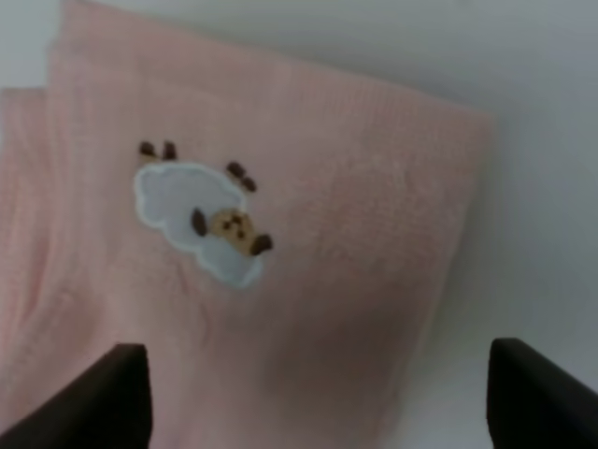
The depth of the surface at column 513, row 21 is 0.171 m.
Seen from the camera, the surface at column 24, row 36 lies at a depth of 0.205 m.
Seen from the camera, the surface at column 154, row 340 lies at a depth of 0.178 m.
